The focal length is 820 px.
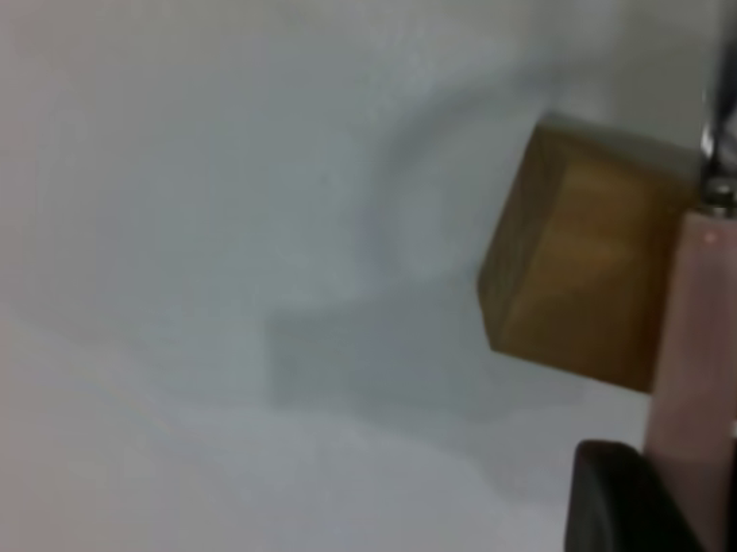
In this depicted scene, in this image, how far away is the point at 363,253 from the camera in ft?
0.527

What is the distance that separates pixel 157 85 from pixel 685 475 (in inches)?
4.34

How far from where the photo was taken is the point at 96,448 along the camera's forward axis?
177 millimetres

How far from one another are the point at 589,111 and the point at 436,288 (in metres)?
0.043

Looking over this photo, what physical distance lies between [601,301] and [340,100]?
0.058 metres

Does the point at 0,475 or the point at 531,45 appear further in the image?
the point at 0,475

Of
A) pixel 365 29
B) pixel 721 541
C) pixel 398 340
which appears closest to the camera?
pixel 721 541

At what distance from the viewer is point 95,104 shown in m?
0.152

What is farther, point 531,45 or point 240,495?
point 240,495

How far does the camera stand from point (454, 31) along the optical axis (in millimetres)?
146

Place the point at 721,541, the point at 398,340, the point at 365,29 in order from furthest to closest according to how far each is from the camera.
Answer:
1. the point at 398,340
2. the point at 365,29
3. the point at 721,541

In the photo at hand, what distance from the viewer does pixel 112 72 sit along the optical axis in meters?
0.150

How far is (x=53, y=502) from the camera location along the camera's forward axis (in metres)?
0.182

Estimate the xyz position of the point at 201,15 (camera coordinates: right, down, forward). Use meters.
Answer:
(-0.030, -0.046, 0.147)

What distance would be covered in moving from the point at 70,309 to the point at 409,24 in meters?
0.087

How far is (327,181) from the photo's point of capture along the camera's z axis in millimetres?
156

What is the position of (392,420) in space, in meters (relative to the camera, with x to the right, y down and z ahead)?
(0.005, 0.030, 0.173)

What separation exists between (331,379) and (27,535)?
8.0cm

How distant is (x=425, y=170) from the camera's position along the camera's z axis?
0.155m

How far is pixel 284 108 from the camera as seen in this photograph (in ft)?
0.497

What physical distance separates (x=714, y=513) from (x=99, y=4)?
13.0 cm

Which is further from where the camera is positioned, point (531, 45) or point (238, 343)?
point (238, 343)

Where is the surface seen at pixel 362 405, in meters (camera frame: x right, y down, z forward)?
(-0.001, 0.027, 0.172)
